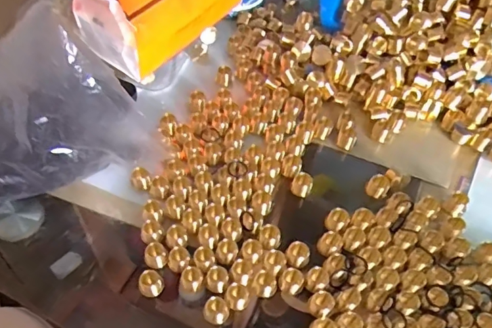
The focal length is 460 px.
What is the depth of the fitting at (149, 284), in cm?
39.6
